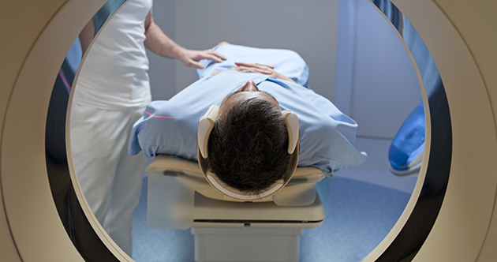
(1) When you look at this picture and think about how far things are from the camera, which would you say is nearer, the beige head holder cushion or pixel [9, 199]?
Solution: Pixel [9, 199]
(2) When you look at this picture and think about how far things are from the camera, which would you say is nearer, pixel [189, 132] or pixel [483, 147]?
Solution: Pixel [483, 147]
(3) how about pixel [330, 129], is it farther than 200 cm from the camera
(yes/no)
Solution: No
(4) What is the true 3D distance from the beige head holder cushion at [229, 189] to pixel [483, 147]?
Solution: About 50.5 cm
